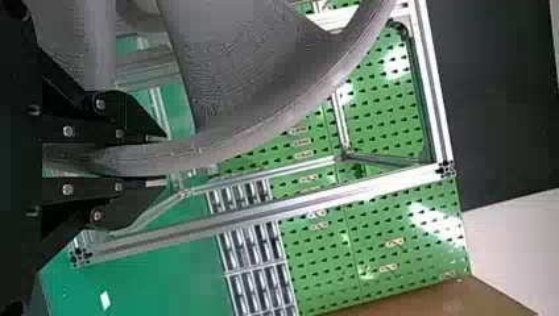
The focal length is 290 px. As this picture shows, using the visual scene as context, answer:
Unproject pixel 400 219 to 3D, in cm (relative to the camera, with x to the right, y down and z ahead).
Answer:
(50.5, 24.9, 120.2)

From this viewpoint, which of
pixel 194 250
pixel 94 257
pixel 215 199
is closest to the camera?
pixel 94 257

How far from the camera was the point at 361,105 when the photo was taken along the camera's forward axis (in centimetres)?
115.7

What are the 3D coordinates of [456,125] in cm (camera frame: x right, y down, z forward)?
(78.3, -15.6, 125.8)

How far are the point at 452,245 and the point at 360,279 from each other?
1.416 feet

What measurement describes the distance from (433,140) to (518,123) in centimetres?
135.7

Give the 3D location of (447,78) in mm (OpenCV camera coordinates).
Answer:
(728, -360, 1233)

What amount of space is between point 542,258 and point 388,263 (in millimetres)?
842

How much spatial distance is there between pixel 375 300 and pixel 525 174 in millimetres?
931

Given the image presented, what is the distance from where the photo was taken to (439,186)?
1.205 m

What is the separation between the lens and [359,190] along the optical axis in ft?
1.059

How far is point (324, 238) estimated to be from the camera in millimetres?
1183

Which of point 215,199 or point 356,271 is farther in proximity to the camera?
point 356,271

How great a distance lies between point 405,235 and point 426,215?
0.124m

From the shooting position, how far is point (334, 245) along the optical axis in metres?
1.188

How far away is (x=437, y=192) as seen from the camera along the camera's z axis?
120.6 cm

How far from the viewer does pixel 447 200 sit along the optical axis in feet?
3.974

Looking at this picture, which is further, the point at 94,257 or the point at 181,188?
the point at 181,188

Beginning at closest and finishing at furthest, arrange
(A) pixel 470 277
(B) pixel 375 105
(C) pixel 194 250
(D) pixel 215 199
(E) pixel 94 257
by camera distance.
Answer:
1. (E) pixel 94 257
2. (C) pixel 194 250
3. (D) pixel 215 199
4. (B) pixel 375 105
5. (A) pixel 470 277

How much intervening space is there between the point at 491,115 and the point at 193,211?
1.340 meters

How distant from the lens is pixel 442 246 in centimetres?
122.2

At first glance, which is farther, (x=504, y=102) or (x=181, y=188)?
(x=504, y=102)

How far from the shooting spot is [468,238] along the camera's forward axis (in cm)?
133.9
